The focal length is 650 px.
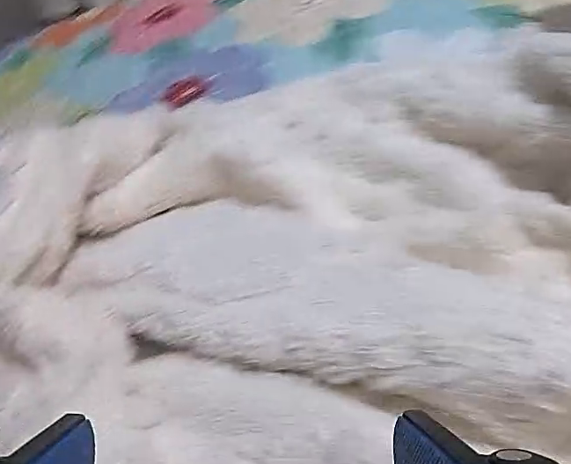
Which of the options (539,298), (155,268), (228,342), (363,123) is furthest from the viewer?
(363,123)

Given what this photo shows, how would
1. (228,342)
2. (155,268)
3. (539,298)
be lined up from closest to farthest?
(539,298), (228,342), (155,268)

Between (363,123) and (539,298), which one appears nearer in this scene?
(539,298)

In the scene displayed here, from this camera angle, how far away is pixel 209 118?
1.544 feet

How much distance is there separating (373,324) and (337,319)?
0.020 metres

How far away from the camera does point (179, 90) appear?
0.579m

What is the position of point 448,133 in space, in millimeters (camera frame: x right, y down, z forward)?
(103, -63, 405)

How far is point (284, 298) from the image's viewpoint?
34.3 centimetres

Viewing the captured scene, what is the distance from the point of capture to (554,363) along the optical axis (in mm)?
251

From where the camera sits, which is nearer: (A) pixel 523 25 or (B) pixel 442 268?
(B) pixel 442 268

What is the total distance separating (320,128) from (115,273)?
0.553ft

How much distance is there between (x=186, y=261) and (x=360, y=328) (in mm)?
126

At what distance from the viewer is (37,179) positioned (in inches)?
17.92

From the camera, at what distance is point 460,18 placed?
1.697ft

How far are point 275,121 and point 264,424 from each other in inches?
8.52

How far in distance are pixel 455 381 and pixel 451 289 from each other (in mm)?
52

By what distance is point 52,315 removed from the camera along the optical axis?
1.247 feet

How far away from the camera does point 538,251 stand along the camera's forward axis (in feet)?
1.043

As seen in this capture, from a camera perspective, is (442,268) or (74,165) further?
(74,165)

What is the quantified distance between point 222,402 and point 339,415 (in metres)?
0.064

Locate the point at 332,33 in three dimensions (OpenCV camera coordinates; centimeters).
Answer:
(4.3, -17.6, 56.5)

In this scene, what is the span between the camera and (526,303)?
0.930ft

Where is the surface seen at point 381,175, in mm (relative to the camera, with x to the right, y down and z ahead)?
(60, -35, 407)
